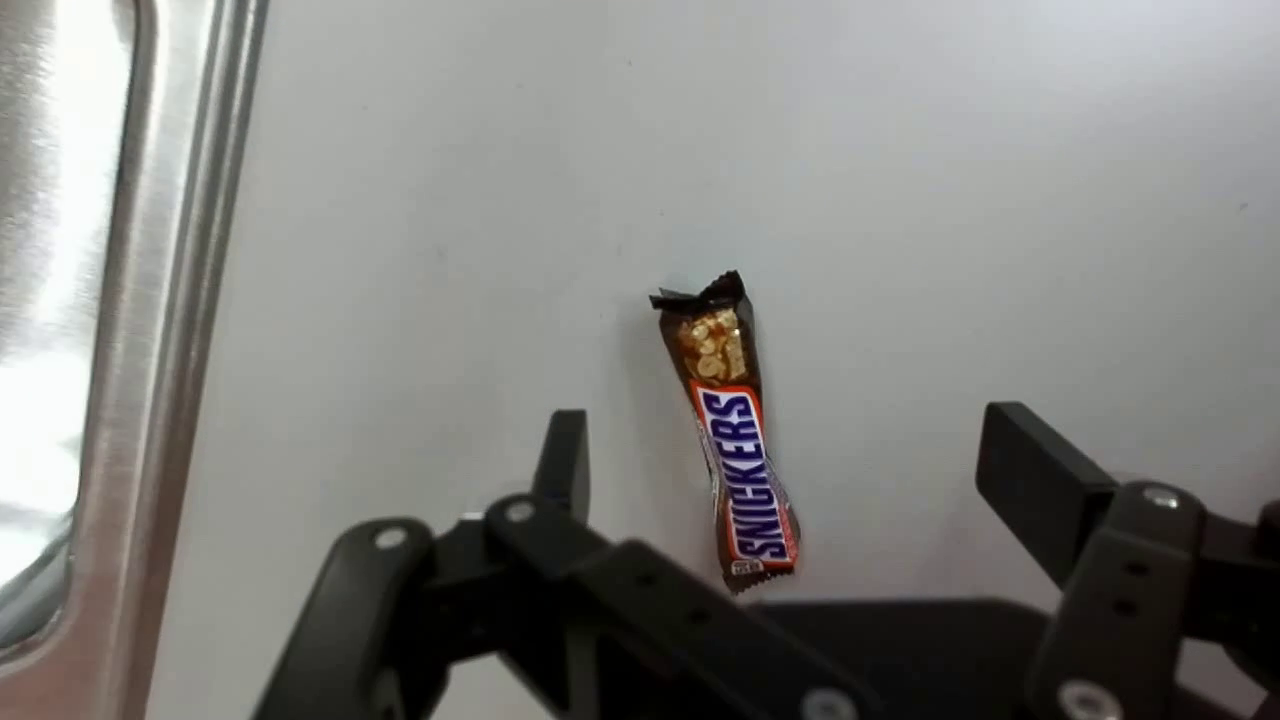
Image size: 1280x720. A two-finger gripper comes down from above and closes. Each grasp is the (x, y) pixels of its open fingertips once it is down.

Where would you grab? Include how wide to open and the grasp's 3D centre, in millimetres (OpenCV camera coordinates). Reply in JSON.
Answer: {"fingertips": [[675, 451], [785, 420]], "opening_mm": 45, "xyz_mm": [32, 33, 283]}

